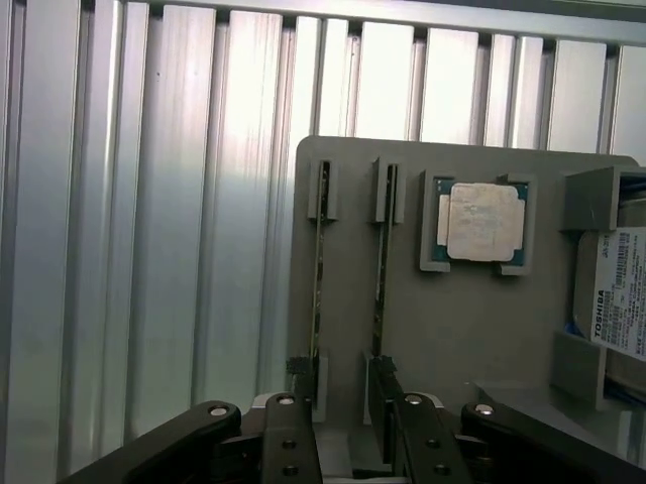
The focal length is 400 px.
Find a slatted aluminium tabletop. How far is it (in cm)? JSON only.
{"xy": [152, 253], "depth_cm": 23.7}
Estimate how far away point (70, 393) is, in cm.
23.9
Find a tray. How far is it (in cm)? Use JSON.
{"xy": [454, 344], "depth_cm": 23.5}
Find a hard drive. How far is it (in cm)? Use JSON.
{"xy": [621, 292], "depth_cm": 19.5}
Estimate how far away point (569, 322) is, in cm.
23.7
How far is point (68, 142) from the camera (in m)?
0.234
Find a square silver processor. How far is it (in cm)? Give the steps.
Position in the image: (483, 221)
Edges: (438, 219), (522, 225)
Size in the image = √((522 - 438)² + (225 - 219)²) = 84 px
Actual size ≈ 4.8 cm
Depth = focal length × actual size / size in the image = 400 × 4.8 / 84 = 22.9 cm
